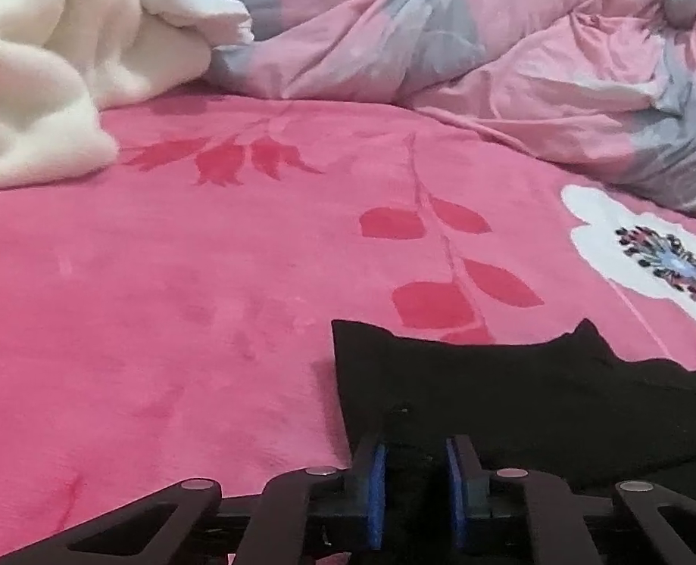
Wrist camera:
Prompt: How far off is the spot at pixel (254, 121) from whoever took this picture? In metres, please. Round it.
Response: 0.44 metres.

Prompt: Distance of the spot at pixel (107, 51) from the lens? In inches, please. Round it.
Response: Maybe 14 inches.

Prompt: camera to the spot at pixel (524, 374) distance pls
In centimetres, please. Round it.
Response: I'd say 21 centimetres.

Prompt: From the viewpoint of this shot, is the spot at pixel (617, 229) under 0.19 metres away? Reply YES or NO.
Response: NO

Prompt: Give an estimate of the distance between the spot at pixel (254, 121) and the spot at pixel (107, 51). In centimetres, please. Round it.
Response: Close to 13 centimetres.

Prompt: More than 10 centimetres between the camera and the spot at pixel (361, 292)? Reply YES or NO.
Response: YES

